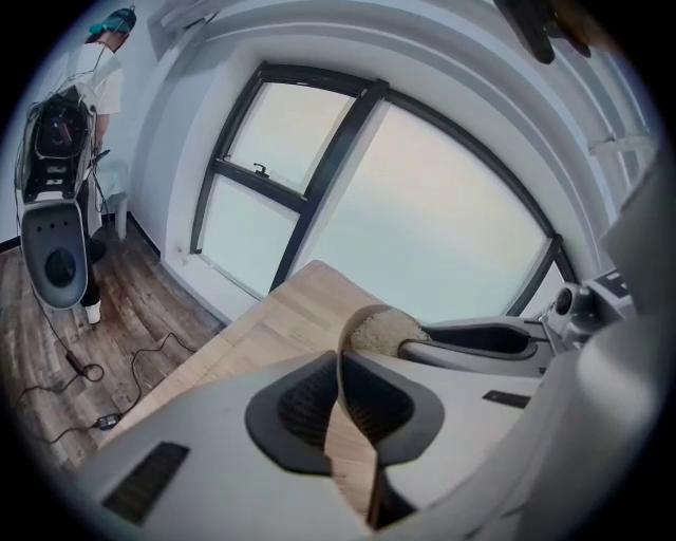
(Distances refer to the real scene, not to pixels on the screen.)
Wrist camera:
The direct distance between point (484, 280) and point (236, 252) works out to 72.9 inches.
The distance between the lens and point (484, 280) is 34.3 inches.
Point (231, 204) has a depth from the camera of 40.5 inches.
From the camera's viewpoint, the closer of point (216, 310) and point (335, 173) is point (335, 173).
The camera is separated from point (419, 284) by 38.3 inches.
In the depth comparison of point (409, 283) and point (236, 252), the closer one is point (409, 283).
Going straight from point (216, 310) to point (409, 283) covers 52.2 inches.
